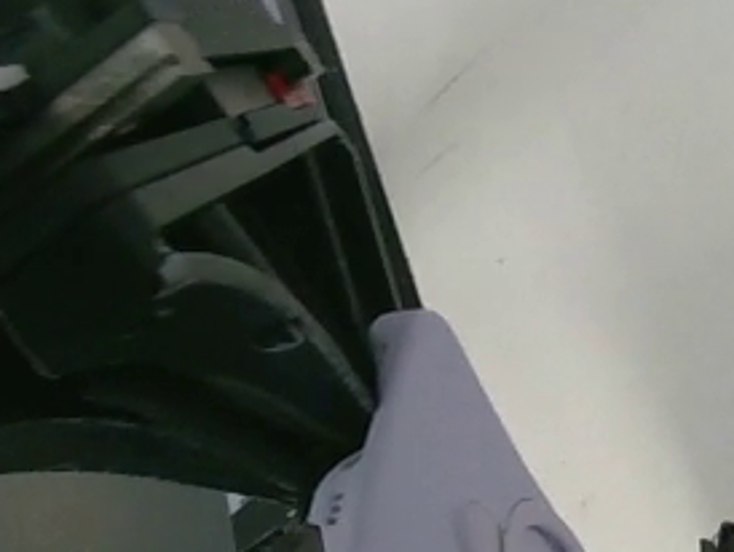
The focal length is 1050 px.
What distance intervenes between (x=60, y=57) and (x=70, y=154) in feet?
0.04

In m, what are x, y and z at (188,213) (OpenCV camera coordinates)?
(-0.023, -0.008, 0.143)

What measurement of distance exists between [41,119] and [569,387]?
34.1 centimetres

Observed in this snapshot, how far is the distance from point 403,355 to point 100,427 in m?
0.06

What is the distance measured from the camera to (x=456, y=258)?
0.53 m

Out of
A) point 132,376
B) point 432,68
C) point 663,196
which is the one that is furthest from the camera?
point 432,68

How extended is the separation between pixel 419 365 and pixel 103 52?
9.3 cm

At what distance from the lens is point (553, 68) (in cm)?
52.7

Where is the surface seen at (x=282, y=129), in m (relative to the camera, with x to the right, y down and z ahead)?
(-0.014, -0.025, 0.190)

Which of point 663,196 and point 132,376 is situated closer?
point 132,376

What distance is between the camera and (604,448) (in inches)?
16.44

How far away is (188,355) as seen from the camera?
0.534 feet

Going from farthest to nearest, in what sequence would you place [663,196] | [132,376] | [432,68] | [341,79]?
[341,79]
[432,68]
[663,196]
[132,376]

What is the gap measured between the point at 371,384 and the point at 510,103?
36.7 cm

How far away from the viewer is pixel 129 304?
133mm

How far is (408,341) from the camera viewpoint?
0.20 meters

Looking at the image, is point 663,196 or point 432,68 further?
point 432,68

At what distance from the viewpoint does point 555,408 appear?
444mm

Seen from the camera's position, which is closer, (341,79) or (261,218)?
(261,218)

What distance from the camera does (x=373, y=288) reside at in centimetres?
22.1

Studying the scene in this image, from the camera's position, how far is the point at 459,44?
58.8 centimetres

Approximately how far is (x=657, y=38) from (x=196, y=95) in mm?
361

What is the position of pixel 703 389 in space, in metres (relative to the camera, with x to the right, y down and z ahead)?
(0.131, 0.044, 0.394)
